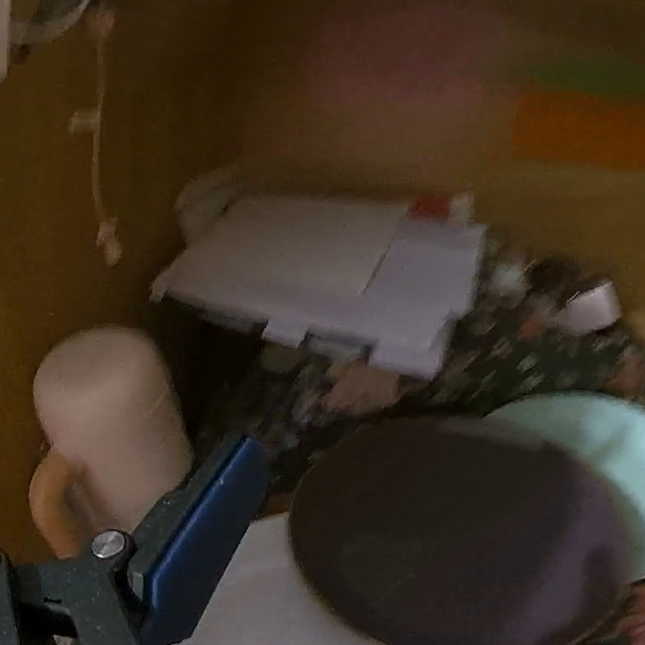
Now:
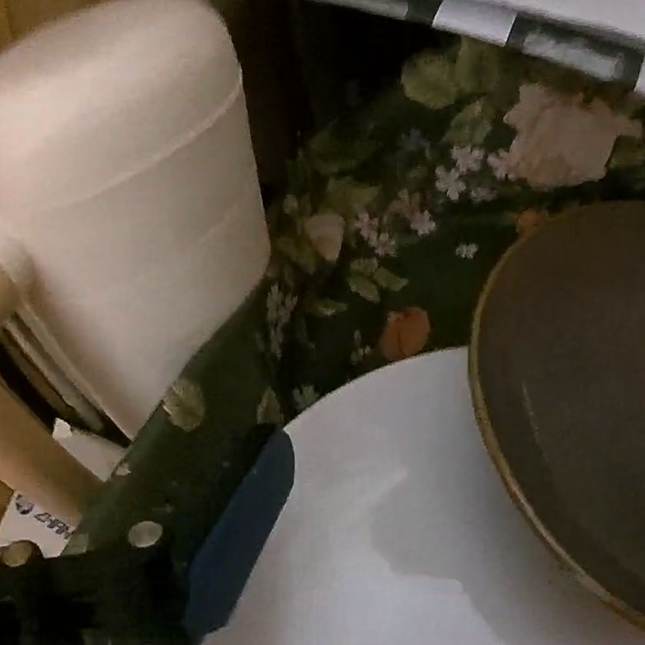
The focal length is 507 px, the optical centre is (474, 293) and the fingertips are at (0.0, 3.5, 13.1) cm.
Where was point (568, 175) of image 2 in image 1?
[372, 405]
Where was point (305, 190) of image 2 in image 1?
[214, 423]
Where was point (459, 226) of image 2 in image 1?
[313, 439]
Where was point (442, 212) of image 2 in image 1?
[300, 432]
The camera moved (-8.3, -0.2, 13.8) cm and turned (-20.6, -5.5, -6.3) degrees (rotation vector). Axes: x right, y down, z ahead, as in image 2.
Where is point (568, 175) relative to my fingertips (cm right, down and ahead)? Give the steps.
Same point in image 1: (372, 405)
Lens distortion: small
Corrected for the turn = (372, 405) rotated by (20.6, 5.5, 6.3) degrees = (422, 211)
Parallax in x = 422 - 568 = -146 px
Pixels from centre = 422 - 474 = -52 px
Depth = (focal length * move right - pixels from centre * move ahead) / parallax = (507 * (-8.3) - (-52) * 13.8) / (-146) = (-4208.1 - (-717.6)) / (-146) = -3490.5 / (-146) = 23.9 cm
Right of the camera ~ 4.6 cm
Down from the camera ~ -5.7 cm
From the fingertips = (right, down, depth) - fingertips = (4.6, -5.7, 23.9) - (0.0, 3.5, 13.1) = (4.6, -9.2, 10.8) cm
Between the fingers? no
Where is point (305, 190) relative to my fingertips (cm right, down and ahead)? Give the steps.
Same point in image 1: (214, 423)
Lens distortion: too large to triangulate
Depth by eye ~ 21.2 cm
Right of the camera ~ -7.5 cm
Down from the camera ~ -4.5 cm
From the fingertips = (right, down, depth) - fingertips = (-7.5, -4.5, 21.2) - (0.0, 3.5, 13.1) = (-7.5, -8.0, 8.1) cm
Between the fingers? no
